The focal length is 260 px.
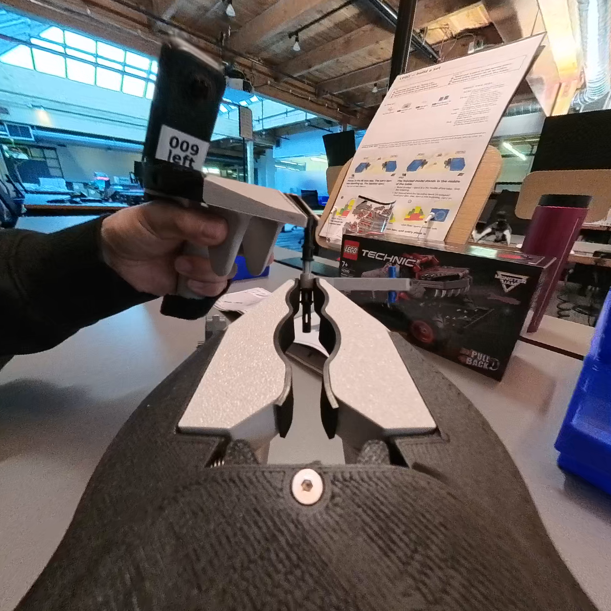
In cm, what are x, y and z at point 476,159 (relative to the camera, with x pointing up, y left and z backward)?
(24.7, -29.0, -44.1)

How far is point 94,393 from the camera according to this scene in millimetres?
266

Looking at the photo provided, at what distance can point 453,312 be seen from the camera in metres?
0.333

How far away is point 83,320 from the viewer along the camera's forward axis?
0.244 metres

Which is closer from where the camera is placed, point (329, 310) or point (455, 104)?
point (329, 310)

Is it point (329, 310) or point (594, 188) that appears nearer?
point (329, 310)

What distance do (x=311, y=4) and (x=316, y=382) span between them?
504.8 centimetres

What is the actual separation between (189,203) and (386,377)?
163 mm

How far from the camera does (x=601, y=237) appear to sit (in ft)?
8.415

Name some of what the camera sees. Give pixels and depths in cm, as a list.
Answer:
- black axle pin [307, 308]: 14.1 cm
- grey beam [365, 283]: 17.2 cm

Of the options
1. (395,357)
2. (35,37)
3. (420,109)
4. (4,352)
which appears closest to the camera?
(395,357)

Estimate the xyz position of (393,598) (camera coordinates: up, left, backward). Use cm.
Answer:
(-4.2, -1.3, -3.8)

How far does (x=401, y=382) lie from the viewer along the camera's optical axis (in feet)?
0.246

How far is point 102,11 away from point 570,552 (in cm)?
639.5

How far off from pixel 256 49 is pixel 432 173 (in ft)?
20.775

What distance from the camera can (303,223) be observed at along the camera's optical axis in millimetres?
136

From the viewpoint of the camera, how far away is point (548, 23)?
296.5cm

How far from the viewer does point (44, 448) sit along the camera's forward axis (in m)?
0.209
